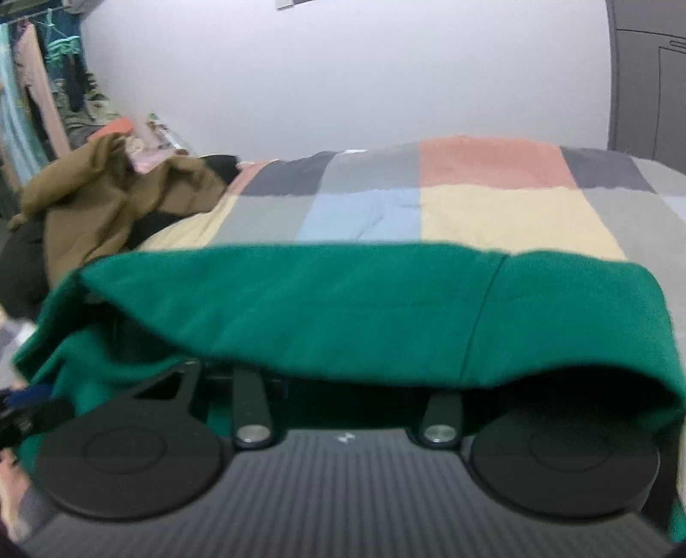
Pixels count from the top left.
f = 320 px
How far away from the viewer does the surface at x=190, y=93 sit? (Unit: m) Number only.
1.461
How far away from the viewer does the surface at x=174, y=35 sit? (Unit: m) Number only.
1.224
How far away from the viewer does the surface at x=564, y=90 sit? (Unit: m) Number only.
1.127
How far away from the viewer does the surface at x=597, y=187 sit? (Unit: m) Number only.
0.347
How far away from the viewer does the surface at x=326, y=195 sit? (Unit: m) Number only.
0.471
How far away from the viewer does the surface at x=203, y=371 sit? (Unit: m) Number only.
0.082
